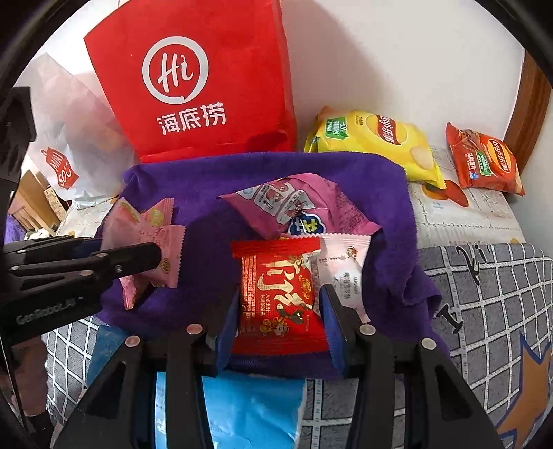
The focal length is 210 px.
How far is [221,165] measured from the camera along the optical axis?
241mm

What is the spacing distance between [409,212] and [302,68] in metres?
0.246

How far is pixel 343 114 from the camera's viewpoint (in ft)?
0.813

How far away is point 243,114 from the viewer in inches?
7.74

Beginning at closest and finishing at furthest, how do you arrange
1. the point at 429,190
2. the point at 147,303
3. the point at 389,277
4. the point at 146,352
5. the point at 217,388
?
1. the point at 146,352
2. the point at 217,388
3. the point at 389,277
4. the point at 147,303
5. the point at 429,190

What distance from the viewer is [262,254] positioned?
12.0cm

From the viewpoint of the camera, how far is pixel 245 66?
5.97 inches

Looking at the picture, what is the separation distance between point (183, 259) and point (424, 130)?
41.4 centimetres

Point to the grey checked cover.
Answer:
(484, 311)

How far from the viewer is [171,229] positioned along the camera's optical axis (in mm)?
155

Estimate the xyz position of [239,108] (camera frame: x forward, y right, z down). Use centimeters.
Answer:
(19.1, -4.3, -13.2)

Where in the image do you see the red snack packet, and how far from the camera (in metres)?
(280, 294), 0.105 metres

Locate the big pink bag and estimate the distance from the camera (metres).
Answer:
[297, 204], 0.147 metres

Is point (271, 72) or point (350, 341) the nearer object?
point (350, 341)

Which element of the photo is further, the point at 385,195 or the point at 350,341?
the point at 385,195

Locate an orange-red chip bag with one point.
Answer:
(484,159)

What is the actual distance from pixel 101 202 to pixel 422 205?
0.501 metres

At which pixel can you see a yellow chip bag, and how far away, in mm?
[376,141], 225 mm

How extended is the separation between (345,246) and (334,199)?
0.040 m

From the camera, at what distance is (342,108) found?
27.6cm

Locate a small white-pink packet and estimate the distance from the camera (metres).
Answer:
(345,272), 0.135 metres

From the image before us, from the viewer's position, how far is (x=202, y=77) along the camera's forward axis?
162 millimetres

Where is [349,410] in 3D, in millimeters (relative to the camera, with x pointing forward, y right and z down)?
(111, 50, 128)
